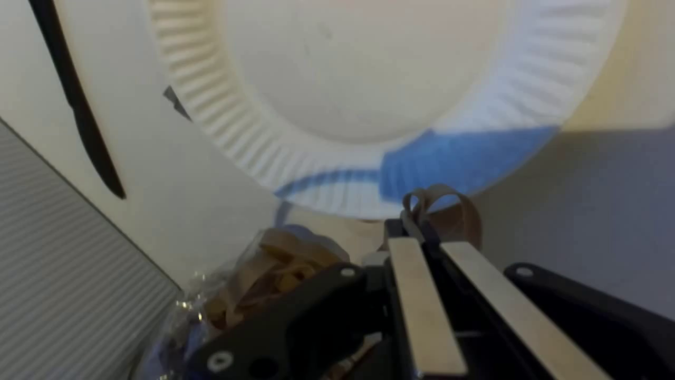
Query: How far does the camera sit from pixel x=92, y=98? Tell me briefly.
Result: Along the camera's viewing axis, pixel x=92, y=98 is 27.5 cm out.
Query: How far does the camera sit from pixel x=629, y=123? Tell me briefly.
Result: Along the camera's viewing axis, pixel x=629, y=123 is 18.1 cm out.
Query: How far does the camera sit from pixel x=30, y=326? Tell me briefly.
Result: Along the camera's viewing axis, pixel x=30, y=326 is 24.9 cm out.
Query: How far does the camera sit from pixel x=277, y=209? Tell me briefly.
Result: Along the camera's viewing axis, pixel x=277, y=209 is 26.4 cm out.
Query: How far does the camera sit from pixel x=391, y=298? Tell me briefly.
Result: Along the camera's viewing axis, pixel x=391, y=298 is 10.4 cm out.
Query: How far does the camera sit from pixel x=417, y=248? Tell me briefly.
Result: Along the camera's viewing axis, pixel x=417, y=248 is 13.1 cm out.
